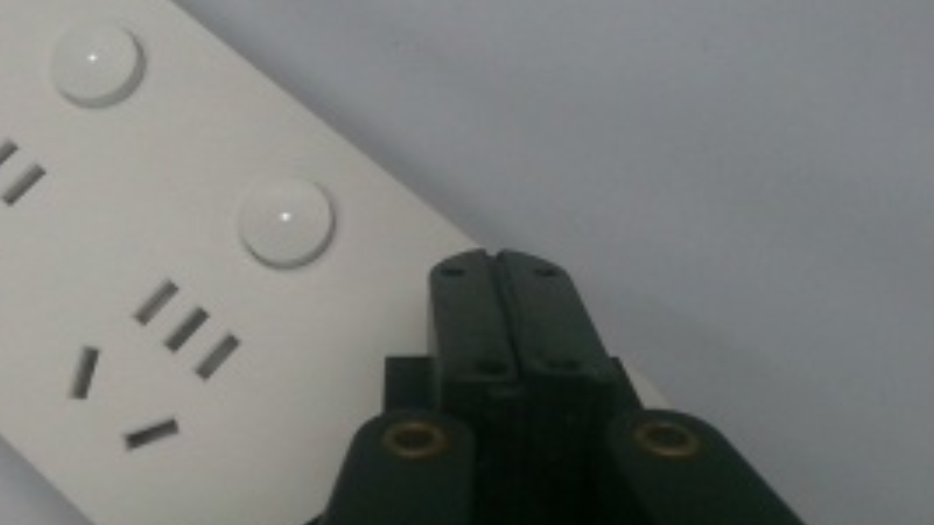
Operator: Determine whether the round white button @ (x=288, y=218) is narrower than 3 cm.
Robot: Yep.
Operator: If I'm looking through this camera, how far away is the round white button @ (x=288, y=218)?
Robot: 11.6 cm.
